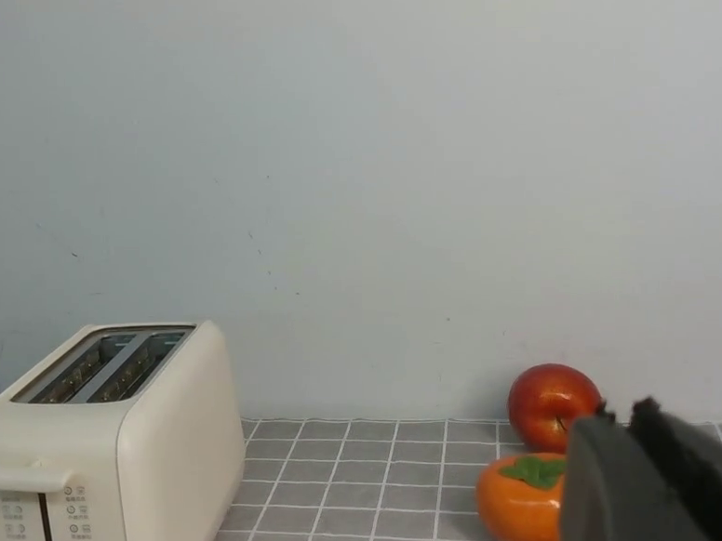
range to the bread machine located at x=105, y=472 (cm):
50
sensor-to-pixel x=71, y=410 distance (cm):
53
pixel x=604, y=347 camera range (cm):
81
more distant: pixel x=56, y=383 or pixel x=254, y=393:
pixel x=254, y=393
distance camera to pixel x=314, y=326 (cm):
85
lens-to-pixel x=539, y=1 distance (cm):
73
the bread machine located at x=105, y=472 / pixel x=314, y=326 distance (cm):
37
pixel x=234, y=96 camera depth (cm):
80
